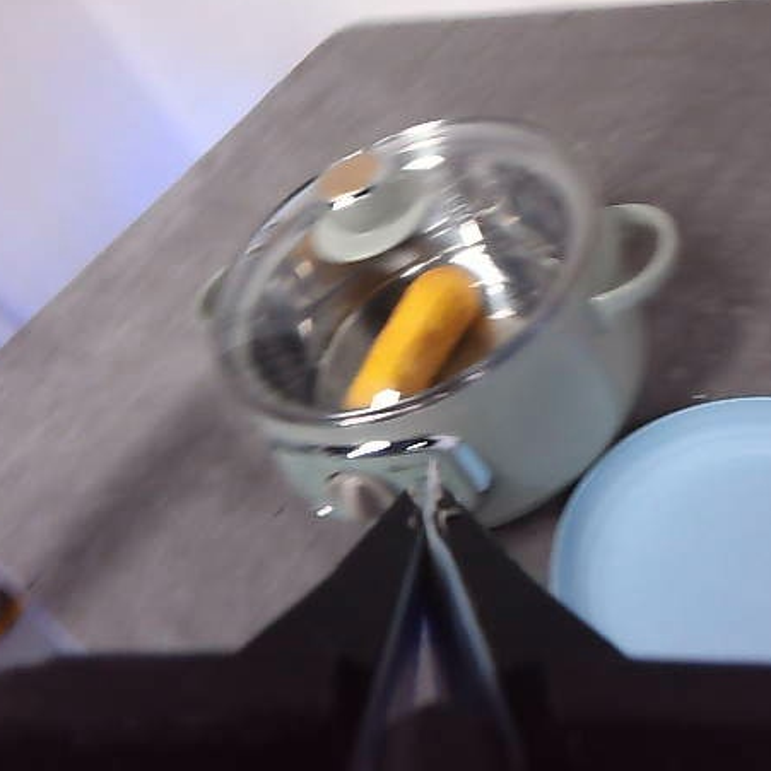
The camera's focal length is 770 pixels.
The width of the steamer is 9 in.
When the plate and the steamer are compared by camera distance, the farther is the steamer.
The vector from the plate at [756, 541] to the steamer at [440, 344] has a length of 8 in.
